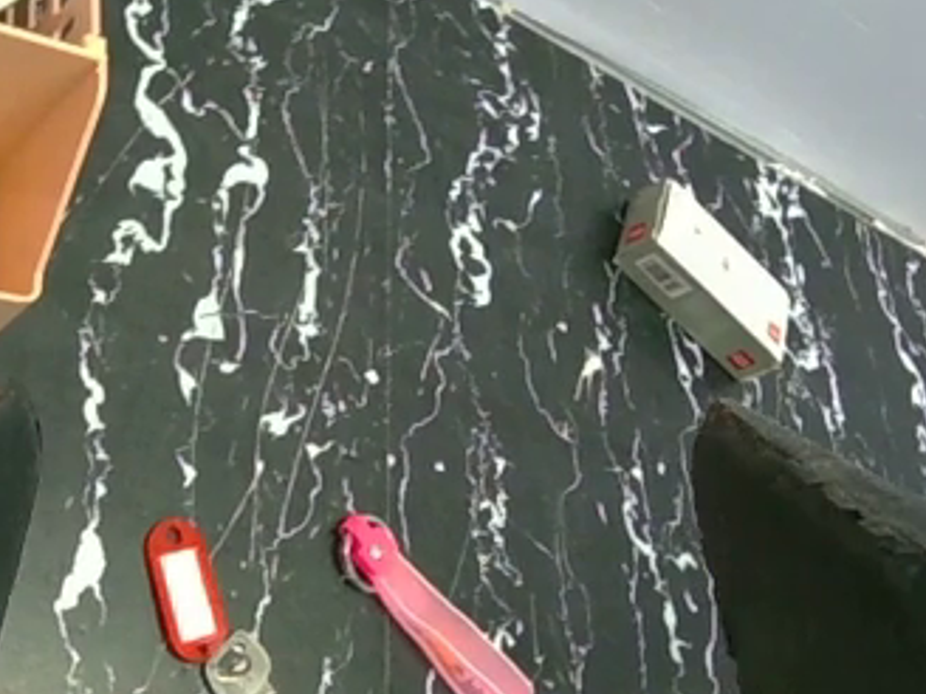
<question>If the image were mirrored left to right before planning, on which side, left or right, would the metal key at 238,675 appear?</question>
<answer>right</answer>
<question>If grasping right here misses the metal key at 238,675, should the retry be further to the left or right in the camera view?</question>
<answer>left</answer>
